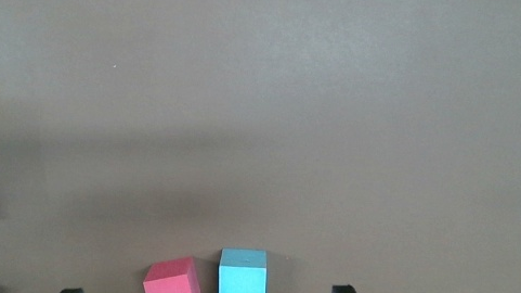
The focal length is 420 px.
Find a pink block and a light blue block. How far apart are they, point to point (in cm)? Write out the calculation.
Pink block: pixel (171, 283), depth ≈ 54.5 cm
Light blue block: pixel (243, 267), depth ≈ 54.3 cm
Difference across the image ≈ 9.6 cm
Depth difference = 54.5 - 54.3 = 0.2 cm
Total distance = √(difference across the image² + depth difference²) = √(9.6² + 0.2²) = 9.6 cm
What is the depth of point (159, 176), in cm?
58.3
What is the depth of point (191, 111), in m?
0.568
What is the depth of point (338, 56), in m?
0.551
